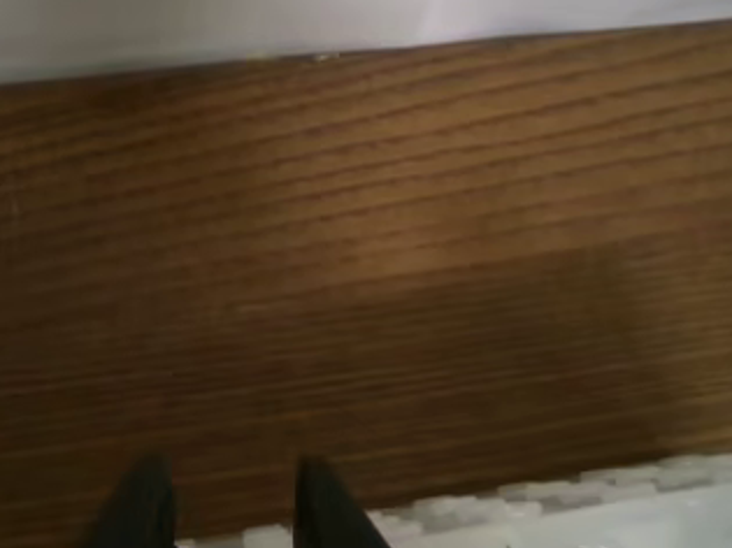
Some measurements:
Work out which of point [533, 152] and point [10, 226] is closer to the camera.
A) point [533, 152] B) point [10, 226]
B) point [10, 226]
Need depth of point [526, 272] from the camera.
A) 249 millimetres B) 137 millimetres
A) 249 millimetres
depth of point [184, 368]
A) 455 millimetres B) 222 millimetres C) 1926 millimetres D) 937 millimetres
B) 222 millimetres
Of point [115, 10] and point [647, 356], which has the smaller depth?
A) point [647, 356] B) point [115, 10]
B) point [115, 10]
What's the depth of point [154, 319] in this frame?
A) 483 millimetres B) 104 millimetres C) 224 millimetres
C) 224 millimetres
